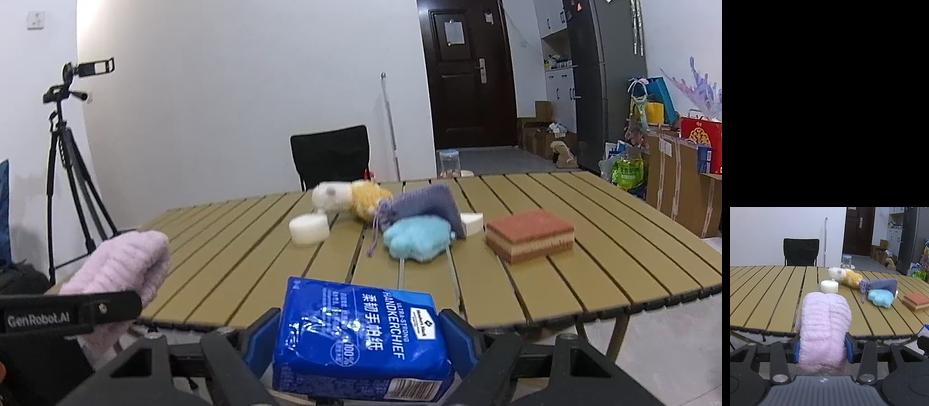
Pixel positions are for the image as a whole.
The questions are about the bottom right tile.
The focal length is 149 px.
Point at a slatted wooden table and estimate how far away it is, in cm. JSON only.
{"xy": [745, 293], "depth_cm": 46.0}
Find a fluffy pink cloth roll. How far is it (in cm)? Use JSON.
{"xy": [824, 325], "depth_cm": 12.5}
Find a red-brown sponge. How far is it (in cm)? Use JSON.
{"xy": [917, 301], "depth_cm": 42.3}
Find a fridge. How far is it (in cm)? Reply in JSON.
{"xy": [916, 231], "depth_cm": 222.3}
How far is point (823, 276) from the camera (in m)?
0.669
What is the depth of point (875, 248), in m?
3.967
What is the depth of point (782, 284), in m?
0.549
